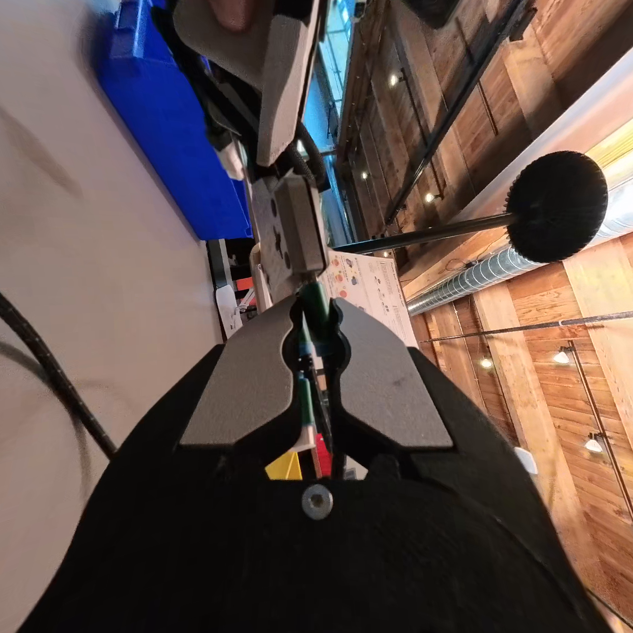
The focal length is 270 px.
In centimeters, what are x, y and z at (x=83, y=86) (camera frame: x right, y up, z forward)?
(-23.4, 23.0, 26.6)

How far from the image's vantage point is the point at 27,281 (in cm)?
16.8

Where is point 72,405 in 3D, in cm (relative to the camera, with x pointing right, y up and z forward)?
(-16.2, -5.9, 17.6)

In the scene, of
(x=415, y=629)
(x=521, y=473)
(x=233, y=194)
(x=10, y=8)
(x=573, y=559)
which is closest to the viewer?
(x=415, y=629)

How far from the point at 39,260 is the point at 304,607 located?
24.5 cm

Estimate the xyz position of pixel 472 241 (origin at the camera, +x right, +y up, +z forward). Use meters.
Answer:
(1.716, 0.828, 2.919)

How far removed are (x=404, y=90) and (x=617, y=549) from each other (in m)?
6.672

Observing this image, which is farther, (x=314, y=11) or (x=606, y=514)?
(x=606, y=514)

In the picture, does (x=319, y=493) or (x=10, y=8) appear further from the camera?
(x=10, y=8)

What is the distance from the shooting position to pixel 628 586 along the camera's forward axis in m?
2.627

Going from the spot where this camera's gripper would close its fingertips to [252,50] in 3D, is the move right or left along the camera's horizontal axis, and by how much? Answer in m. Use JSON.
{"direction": "left", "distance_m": 0.029}

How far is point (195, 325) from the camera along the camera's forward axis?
41.8cm

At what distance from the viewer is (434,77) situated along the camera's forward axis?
3.725 metres

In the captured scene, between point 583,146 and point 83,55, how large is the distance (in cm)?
247.8

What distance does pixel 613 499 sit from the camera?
258.3cm

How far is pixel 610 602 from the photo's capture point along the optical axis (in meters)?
2.842

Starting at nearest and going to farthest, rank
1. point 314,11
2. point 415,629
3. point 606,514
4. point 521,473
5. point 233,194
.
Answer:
point 415,629
point 521,473
point 314,11
point 233,194
point 606,514

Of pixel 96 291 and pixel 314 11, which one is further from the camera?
pixel 96 291

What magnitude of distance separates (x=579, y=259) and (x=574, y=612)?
116.90 inches

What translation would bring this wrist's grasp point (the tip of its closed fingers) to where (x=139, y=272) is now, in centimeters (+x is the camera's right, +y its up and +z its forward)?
(-19.5, 4.1, 14.9)

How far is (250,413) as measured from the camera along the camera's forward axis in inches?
2.78

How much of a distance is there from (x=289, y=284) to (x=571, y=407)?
3.972m

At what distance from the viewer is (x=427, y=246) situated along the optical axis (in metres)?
3.973

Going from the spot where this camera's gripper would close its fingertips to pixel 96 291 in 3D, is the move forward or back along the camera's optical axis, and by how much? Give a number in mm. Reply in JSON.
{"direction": "forward", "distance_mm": 80}

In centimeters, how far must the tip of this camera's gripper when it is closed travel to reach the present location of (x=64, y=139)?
27.0

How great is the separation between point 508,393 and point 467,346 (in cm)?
128.1

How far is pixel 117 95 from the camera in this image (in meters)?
0.306
